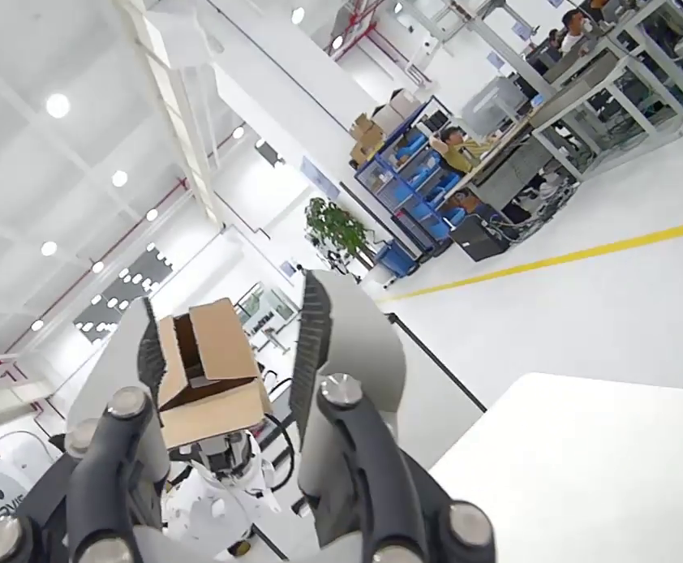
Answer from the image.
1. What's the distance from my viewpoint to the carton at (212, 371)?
approximately 10.3 inches
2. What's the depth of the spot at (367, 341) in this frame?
approximately 3.9 inches
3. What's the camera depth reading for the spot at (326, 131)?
approximately 200.6 inches
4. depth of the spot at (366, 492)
approximately 2.7 inches
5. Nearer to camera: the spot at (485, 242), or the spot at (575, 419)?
the spot at (575, 419)
